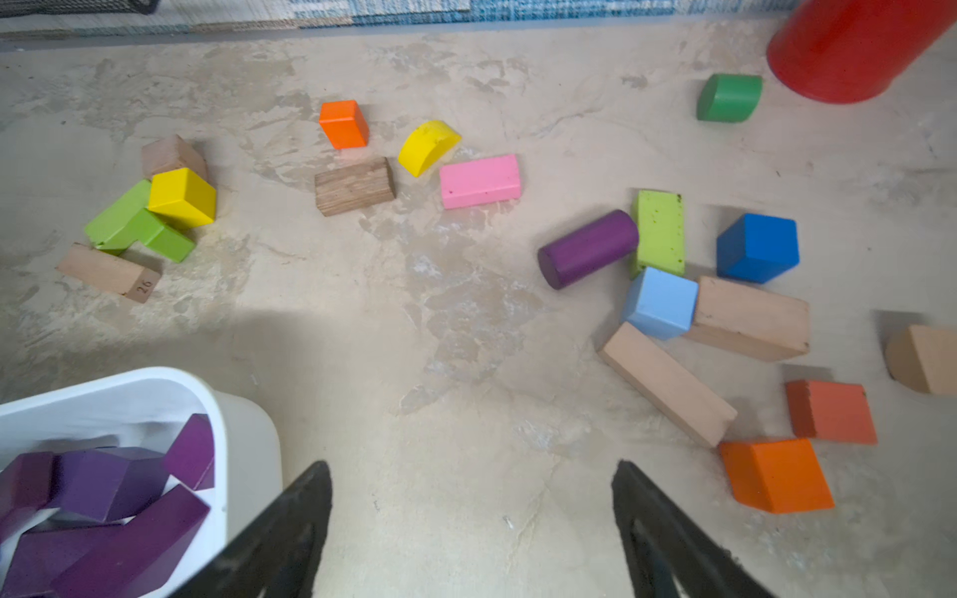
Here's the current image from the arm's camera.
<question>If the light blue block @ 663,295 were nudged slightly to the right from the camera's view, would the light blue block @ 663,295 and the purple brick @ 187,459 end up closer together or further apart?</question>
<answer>further apart</answer>
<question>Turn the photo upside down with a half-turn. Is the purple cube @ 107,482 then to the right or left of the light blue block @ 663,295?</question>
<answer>right</answer>
